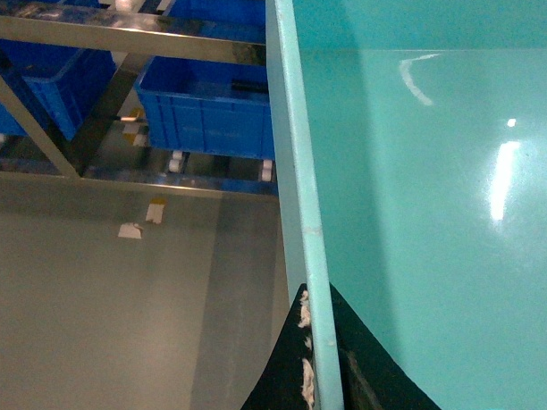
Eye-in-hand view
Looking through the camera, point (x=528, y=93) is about 20 centimeters away.
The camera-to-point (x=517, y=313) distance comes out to 17 centimeters.
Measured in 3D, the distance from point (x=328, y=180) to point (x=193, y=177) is 71 centimeters.
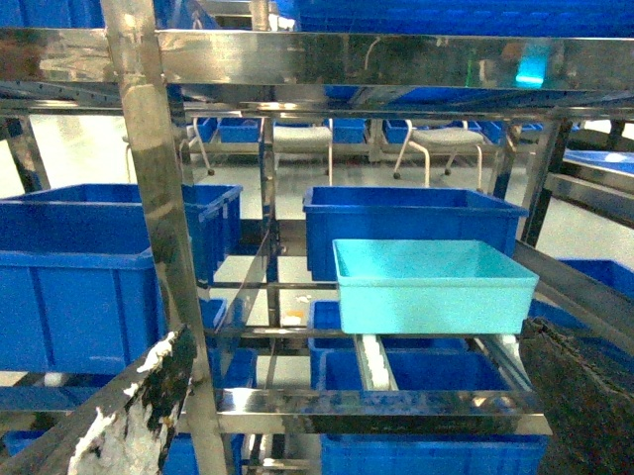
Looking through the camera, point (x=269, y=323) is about 128 centimeters away.
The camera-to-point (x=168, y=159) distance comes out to 33 centimeters.
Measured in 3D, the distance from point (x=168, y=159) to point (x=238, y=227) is 81 centimeters.
